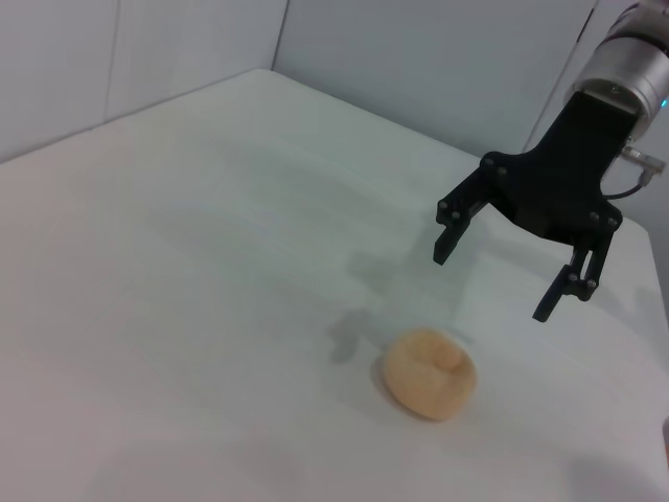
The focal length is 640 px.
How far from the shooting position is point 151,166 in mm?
592

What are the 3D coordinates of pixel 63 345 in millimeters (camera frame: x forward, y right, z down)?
(381, -156, 55)

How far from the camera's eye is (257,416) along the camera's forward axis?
37.9 centimetres

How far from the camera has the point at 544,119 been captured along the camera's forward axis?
2.803 ft

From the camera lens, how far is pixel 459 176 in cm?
80.6

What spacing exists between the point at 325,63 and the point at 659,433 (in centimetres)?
65.6

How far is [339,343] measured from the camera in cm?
45.8

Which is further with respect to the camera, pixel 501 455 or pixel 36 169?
pixel 36 169

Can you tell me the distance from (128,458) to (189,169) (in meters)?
0.335

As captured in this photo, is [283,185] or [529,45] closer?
[283,185]

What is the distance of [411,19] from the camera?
86.0cm

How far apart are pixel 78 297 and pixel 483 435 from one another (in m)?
0.281

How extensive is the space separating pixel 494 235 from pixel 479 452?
0.323m

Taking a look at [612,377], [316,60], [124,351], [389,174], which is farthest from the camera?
[316,60]

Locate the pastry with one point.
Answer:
(431, 374)

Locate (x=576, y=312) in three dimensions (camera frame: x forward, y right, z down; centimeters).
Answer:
(59.9, 23.3, 5.5)

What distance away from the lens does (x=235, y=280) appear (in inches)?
19.03

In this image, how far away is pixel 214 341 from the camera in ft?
1.384
